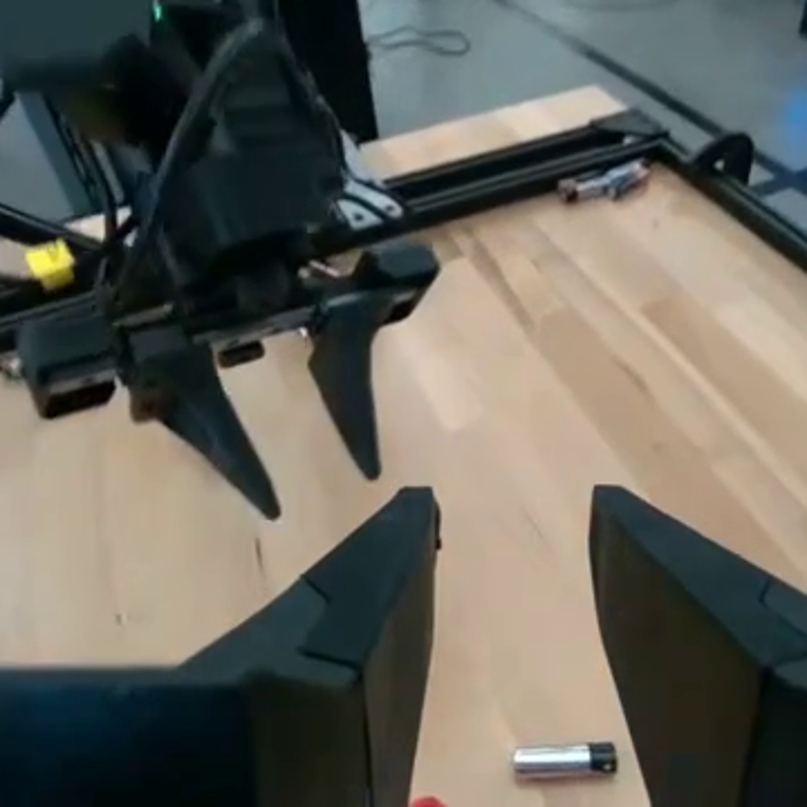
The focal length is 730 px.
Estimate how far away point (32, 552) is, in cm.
47.2
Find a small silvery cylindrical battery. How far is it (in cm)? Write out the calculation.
Position in the image: (543, 761)
Edge pixels: (514, 764), (614, 757)
Size in pixels = sqrt((614 - 514)^2 + (764 - 757)^2) = 100 px
Physical size ≈ 4.8 cm
Depth = focal length * physical size / size in pixels = 730 * 4.8 / 100 = 35.0 cm
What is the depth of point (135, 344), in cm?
27.9
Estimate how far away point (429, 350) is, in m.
0.578
